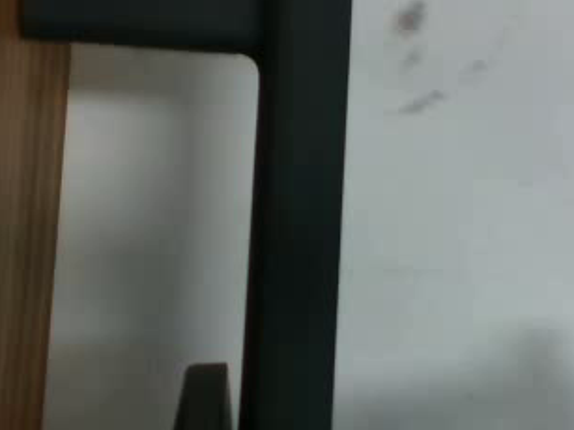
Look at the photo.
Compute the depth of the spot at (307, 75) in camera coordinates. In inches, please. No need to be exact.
7in.
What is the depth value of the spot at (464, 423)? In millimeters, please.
244mm.
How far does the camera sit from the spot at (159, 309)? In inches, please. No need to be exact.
10in.
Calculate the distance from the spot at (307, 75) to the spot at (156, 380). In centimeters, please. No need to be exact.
10cm.
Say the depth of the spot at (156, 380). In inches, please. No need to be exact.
10in.
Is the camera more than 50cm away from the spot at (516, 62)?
No.
